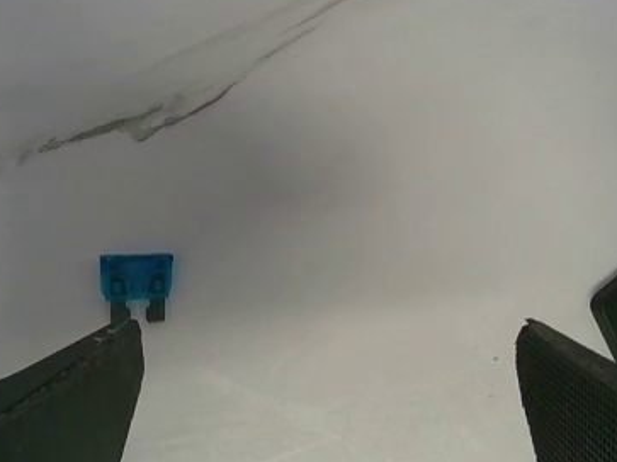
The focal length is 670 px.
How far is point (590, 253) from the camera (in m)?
0.24
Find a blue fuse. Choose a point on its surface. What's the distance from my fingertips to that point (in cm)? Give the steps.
Where the fingertips would meet: at (299, 330), depth ≈ 15.0 cm
Blue fuse: at (133, 277), depth ≈ 17.7 cm
Forward = object depth - fingertip depth = 17.7 - 15.0 = 2.7 cm
Right of the fingertips ≈ -4.6 cm
Down from the fingertips ≈ -1.1 cm
Straight-line distance = √(forward² + right² + down²) = √(2.7² + (-4.6)² + (-1.1)²) = 5.4 cm
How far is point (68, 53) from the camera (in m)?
0.17
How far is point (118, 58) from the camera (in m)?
0.18
